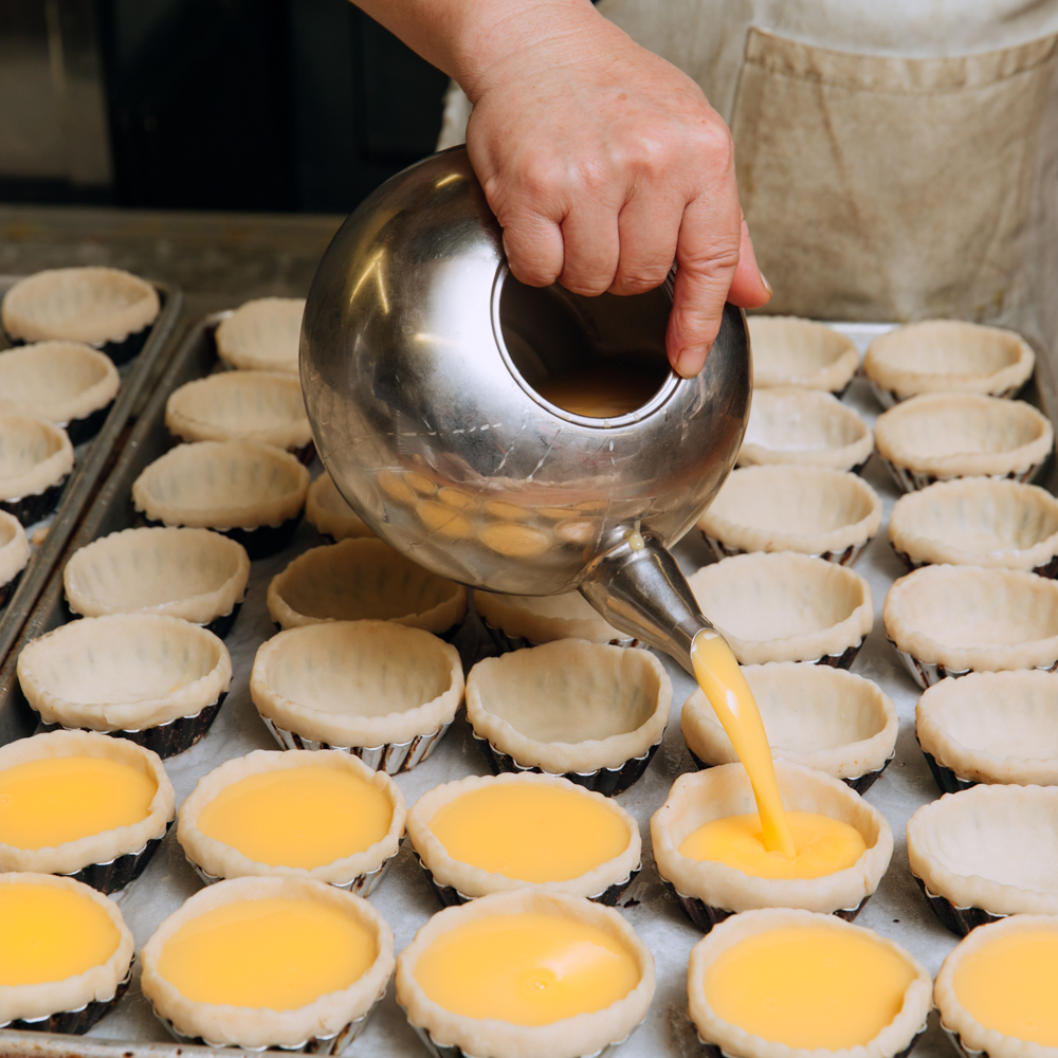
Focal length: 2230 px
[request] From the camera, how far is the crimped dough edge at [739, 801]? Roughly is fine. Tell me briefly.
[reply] Its depth is about 29in.
